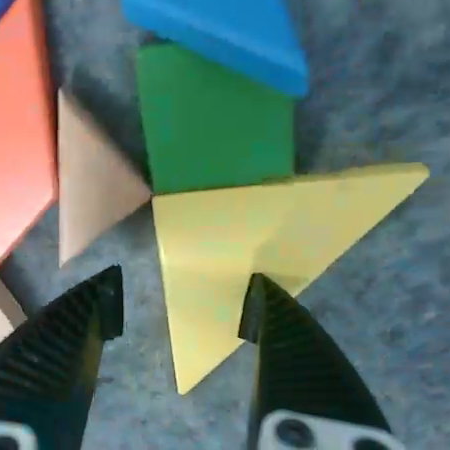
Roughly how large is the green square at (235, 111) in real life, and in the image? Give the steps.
Real span ≈ 3.4 cm
Opposite edges: (143, 121), (292, 105)
Span in the image = √((292 - 143)² + (121 - 105)²) = 150 px
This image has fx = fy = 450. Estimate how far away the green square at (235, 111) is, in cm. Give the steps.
Depth = focal length × real span / span in the image = 450 × 3.4 / 150 = 10.2 cm
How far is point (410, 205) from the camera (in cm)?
11.3
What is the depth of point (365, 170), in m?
0.108
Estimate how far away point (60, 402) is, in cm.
8.1
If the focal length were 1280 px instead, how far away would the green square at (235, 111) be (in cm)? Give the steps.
Depth = focal length × real span / span in the image = 1280 × 3.4 / 150 = 29.0 cm
